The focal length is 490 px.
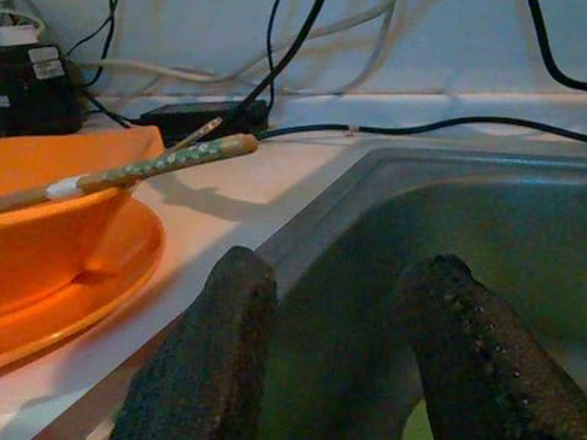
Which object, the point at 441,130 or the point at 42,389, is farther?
the point at 441,130

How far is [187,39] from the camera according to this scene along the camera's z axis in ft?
1.795

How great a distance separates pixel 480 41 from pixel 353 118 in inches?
5.40

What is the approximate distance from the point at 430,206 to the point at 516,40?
17.0 cm

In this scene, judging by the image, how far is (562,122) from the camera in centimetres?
40.1

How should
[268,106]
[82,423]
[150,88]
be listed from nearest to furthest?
[82,423] → [268,106] → [150,88]

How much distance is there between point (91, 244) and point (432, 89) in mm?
345

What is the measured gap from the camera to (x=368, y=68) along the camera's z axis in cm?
47.0

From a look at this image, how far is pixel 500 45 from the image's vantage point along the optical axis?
408 millimetres

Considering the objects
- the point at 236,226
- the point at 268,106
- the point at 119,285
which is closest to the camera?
the point at 119,285

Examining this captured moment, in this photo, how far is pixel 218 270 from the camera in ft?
0.320

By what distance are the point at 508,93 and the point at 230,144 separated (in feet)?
1.103

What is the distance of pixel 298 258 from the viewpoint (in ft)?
0.893

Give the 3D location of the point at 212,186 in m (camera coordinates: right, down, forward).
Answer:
(-0.066, -0.027, 0.395)

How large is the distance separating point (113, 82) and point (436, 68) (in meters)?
0.405

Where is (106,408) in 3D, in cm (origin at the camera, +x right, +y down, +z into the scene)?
(-6.9, 6.9, 17.5)

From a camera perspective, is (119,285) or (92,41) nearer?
(119,285)

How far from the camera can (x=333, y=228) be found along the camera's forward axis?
30.6 cm

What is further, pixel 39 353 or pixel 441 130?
pixel 441 130

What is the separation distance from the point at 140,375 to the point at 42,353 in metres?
0.166

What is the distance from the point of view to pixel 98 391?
0.184 m

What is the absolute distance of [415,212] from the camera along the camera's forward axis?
35.3 cm

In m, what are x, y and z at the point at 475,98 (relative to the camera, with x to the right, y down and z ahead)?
(0.166, -0.111, 0.435)
